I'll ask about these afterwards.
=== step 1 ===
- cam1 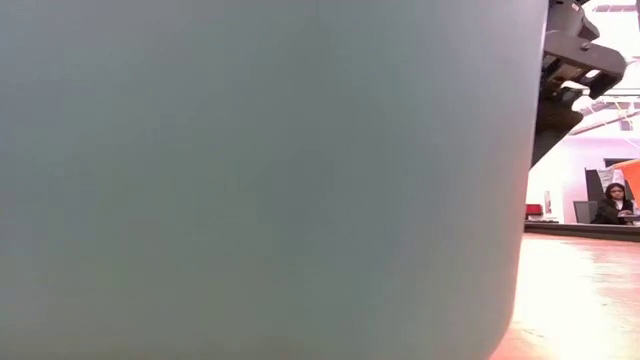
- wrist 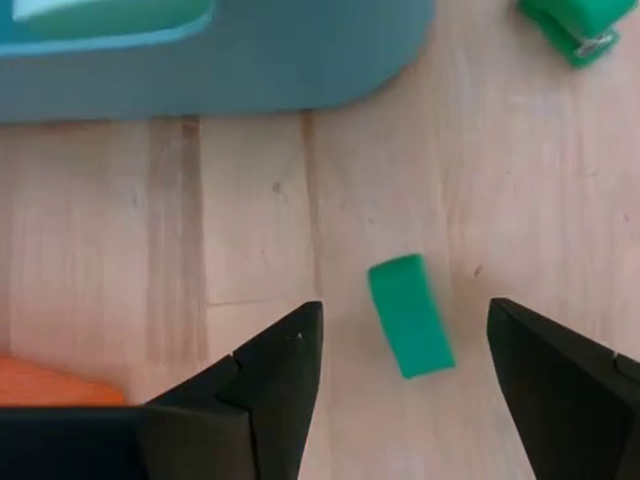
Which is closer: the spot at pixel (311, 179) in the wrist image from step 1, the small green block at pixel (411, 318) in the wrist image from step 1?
small green block at pixel (411, 318) in the wrist image from step 1
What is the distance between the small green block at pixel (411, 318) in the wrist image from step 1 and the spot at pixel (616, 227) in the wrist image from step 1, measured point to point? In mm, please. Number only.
74
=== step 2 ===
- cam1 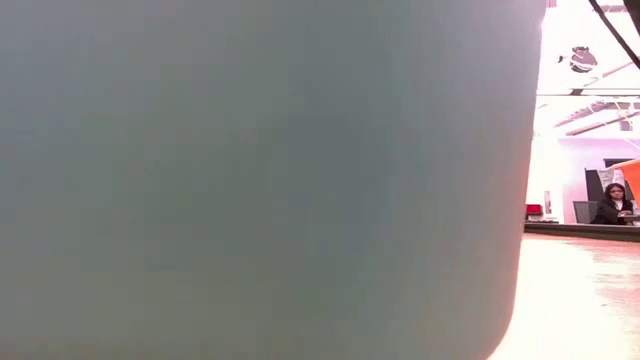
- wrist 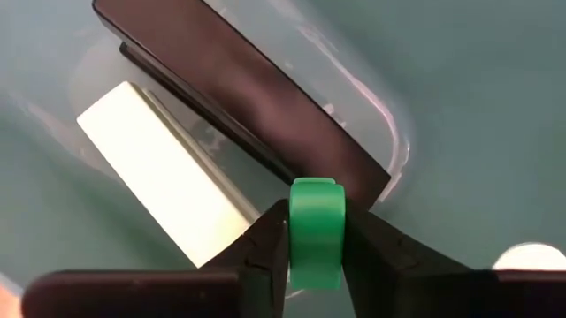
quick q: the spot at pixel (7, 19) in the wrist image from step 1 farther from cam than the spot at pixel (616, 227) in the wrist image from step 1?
Yes.
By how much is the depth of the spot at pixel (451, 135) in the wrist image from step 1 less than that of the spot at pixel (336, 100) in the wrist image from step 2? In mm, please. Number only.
28
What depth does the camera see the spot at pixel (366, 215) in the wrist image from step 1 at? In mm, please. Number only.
157
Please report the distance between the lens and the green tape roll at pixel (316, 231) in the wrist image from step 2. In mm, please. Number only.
87
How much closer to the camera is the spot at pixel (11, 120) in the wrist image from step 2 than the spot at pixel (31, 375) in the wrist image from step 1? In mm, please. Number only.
39
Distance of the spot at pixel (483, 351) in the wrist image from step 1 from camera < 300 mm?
Yes.
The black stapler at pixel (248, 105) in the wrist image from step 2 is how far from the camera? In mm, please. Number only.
119
